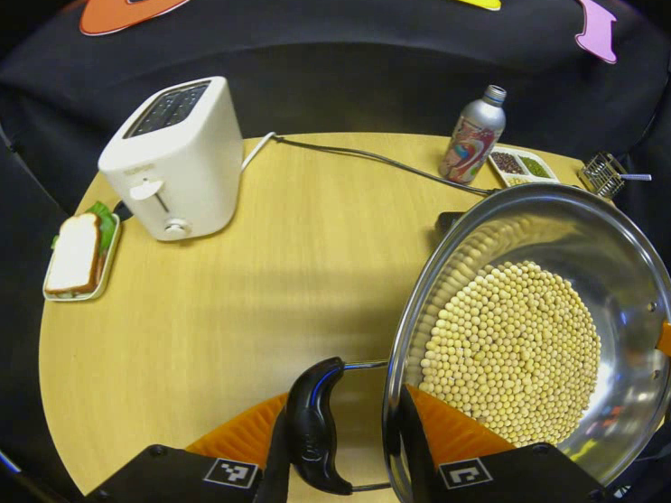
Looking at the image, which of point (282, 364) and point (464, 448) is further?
point (282, 364)

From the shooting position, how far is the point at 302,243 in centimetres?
28.8

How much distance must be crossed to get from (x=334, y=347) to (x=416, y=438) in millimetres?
154

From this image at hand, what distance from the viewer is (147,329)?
0.762ft

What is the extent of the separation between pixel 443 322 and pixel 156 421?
0.882 ft

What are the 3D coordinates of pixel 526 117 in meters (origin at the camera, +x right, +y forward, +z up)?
(0.337, 0.391, 0.289)

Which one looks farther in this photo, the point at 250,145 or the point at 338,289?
the point at 250,145

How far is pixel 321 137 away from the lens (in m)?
0.40

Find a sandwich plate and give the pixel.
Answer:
(79, 255)

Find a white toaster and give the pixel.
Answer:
(174,160)

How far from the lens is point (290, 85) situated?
0.34 meters

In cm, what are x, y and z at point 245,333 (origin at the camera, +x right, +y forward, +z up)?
(-8.1, 23.7, -8.1)

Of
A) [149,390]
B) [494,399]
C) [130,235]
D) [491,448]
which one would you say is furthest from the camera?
[130,235]

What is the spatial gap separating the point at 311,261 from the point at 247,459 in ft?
0.72

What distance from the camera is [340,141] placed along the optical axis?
1.284 feet

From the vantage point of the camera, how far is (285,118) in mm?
386

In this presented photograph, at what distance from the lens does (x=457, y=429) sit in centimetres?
8.3

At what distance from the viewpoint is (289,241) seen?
0.948 ft

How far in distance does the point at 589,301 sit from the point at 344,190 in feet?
0.95
